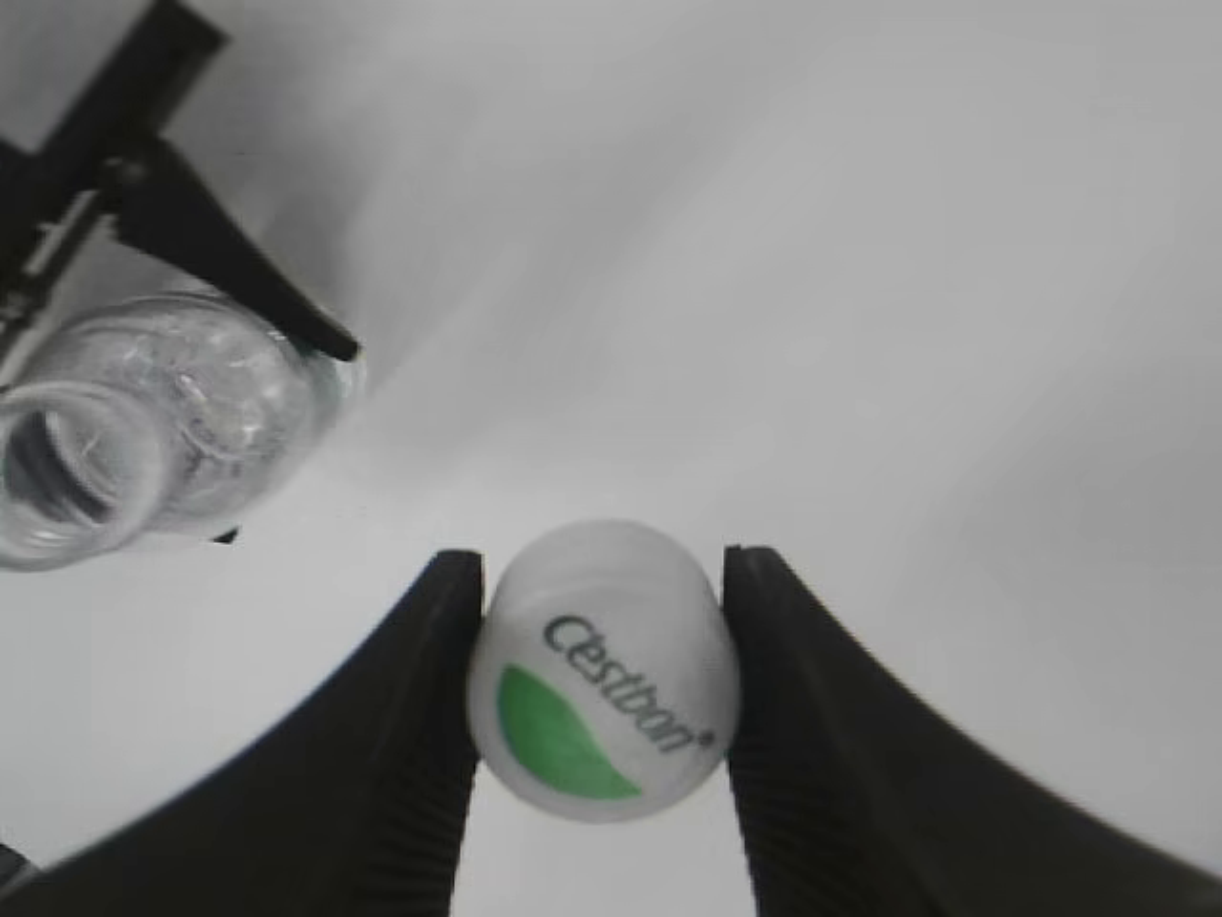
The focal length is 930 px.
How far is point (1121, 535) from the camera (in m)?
0.359
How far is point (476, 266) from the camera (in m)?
0.312
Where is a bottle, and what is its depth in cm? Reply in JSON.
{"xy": [163, 411], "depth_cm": 20.2}
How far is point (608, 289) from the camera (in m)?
0.319
